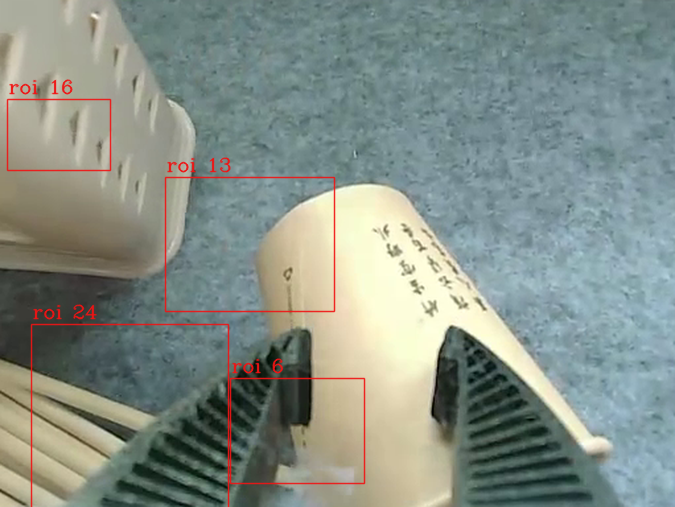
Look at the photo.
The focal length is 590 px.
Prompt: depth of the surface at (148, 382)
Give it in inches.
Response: 8.0in

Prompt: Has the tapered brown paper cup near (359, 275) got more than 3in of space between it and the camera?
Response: Yes

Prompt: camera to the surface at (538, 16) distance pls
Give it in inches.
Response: 11.2in

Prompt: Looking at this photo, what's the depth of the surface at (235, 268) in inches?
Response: 8.8in

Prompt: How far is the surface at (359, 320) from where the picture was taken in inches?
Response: 5.6in

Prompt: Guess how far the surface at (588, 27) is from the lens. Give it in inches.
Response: 11.0in

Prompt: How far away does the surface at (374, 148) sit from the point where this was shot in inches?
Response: 9.8in

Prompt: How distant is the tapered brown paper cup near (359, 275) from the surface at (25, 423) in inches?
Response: 4.8in

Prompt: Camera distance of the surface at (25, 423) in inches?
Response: 7.6in

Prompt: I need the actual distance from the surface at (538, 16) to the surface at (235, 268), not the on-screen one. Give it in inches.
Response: 7.6in

